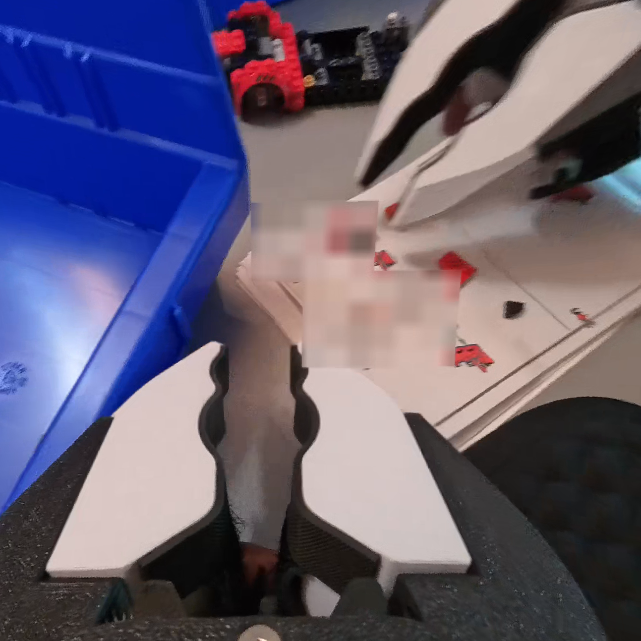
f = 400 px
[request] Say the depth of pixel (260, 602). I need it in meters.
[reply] 0.128 m
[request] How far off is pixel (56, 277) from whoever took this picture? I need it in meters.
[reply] 0.180 m
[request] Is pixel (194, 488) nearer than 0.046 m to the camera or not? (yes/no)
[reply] no
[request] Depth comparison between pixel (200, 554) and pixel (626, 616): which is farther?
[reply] pixel (626, 616)
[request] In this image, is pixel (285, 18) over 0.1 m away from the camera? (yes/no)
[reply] yes
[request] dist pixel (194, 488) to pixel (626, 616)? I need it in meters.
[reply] 0.145 m
